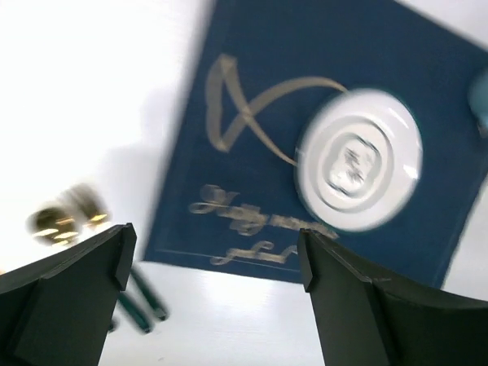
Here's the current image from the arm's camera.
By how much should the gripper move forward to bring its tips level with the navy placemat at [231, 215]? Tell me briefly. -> About 0.145 m along the axis.
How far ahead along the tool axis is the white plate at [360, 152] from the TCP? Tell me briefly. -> 0.222 m.
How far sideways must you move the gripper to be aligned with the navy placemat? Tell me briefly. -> Something like 0.010 m to the right.
